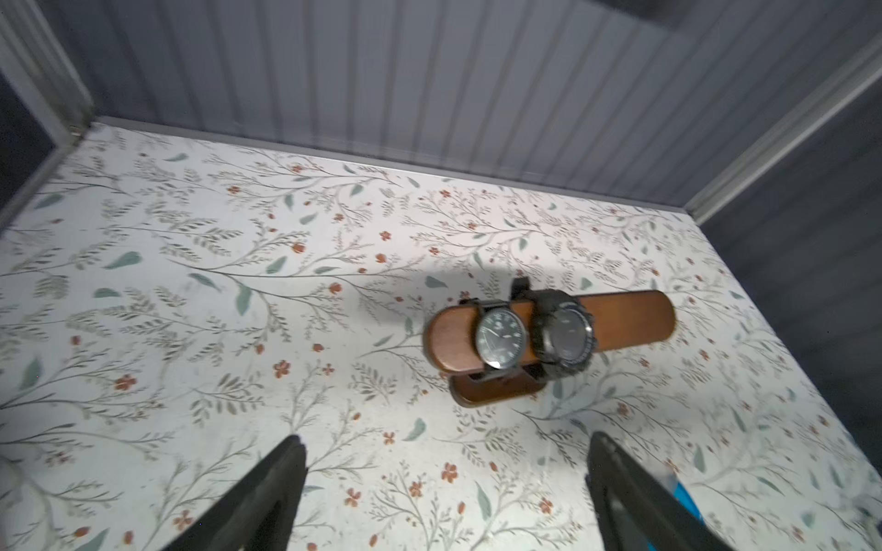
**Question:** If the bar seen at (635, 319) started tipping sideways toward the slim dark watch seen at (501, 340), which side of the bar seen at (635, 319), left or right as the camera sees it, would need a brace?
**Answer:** left

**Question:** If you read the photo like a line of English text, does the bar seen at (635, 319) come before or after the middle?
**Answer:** after

